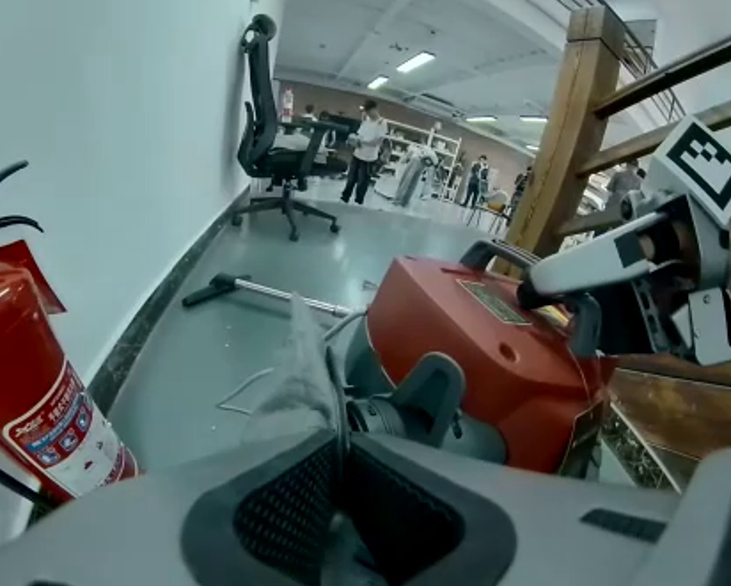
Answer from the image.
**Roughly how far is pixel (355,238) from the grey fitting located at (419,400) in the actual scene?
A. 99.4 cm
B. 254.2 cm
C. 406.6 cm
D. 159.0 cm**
D

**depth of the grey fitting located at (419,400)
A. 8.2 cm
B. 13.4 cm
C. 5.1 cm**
B

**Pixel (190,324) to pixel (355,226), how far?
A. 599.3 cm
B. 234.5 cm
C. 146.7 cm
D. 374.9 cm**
C

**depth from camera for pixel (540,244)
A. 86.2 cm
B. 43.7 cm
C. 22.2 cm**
A

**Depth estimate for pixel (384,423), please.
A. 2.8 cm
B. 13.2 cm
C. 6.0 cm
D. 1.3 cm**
B

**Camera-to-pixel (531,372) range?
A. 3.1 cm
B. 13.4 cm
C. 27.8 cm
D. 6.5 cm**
B

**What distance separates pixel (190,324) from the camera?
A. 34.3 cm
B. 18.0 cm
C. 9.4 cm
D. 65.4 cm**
D

